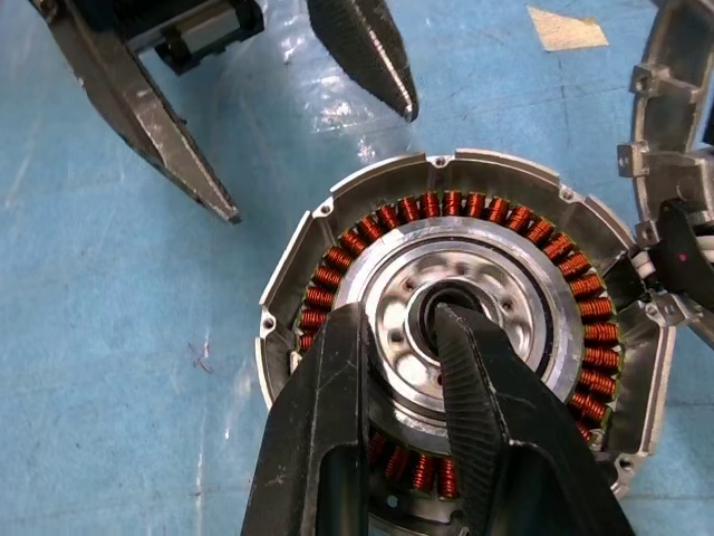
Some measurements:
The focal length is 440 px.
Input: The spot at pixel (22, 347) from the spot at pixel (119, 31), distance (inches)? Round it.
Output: About 4 inches.
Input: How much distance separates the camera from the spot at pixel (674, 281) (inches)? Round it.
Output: The camera is 3 inches from the spot at pixel (674, 281).
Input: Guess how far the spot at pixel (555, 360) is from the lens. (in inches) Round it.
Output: Depth: 4 inches.
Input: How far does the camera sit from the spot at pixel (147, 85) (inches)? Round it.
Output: 4 inches from the camera.
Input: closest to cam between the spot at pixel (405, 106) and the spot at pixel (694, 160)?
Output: Closer: the spot at pixel (694, 160)
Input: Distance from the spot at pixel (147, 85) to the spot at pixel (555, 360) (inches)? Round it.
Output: roughly 4 inches
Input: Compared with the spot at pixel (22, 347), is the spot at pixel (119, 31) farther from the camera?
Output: No.
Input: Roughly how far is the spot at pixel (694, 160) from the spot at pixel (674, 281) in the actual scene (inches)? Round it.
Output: Close to 1 inch.
